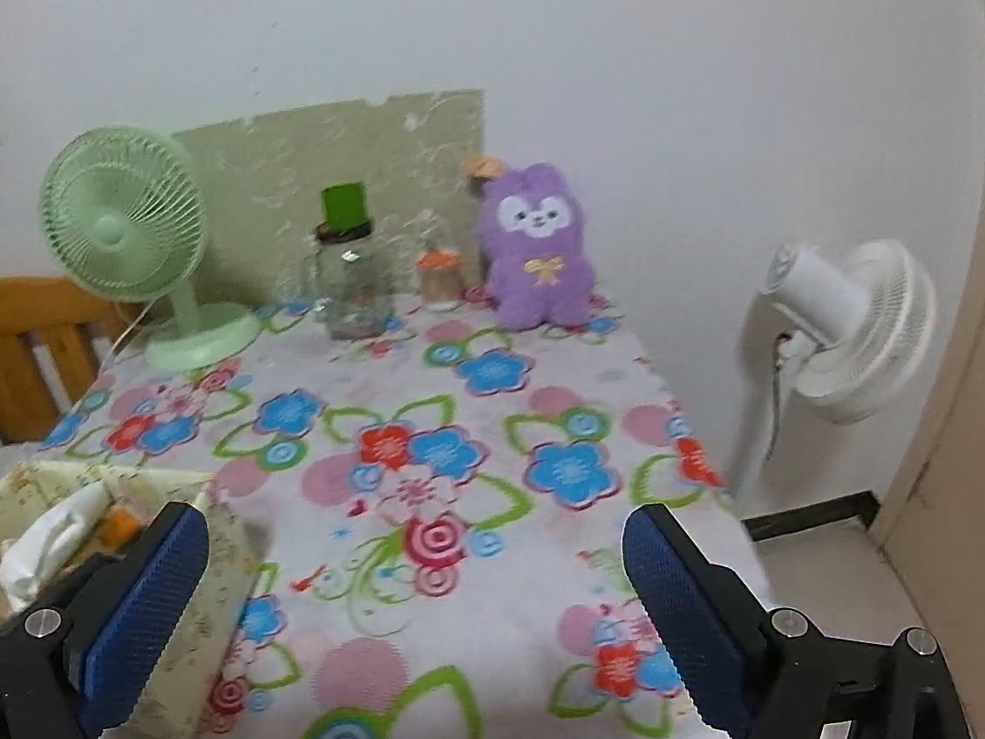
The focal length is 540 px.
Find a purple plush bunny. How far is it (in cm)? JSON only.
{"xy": [532, 216], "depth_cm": 63.9}
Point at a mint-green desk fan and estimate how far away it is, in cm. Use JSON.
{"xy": [120, 196], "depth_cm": 49.8}
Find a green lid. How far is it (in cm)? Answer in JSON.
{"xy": [343, 204], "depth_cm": 60.1}
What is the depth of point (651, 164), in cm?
68.0
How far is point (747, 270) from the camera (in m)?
0.748
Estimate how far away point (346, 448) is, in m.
0.488
